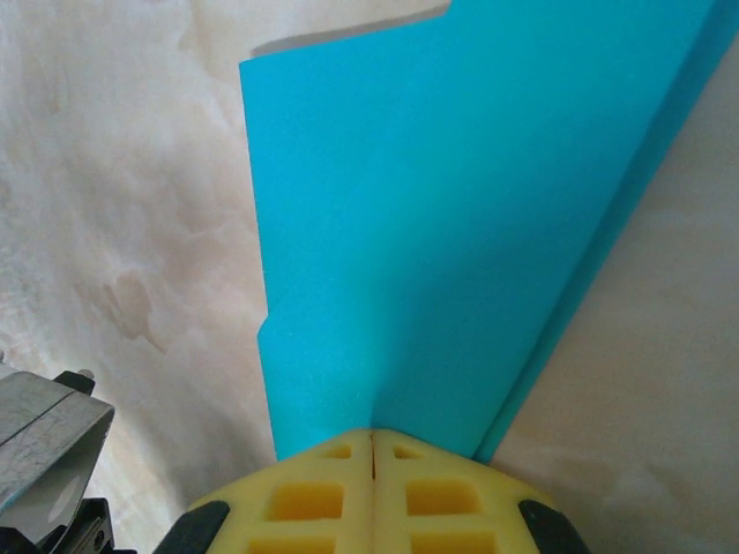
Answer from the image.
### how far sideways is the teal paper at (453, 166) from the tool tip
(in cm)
Should be 1.1 cm to the right.

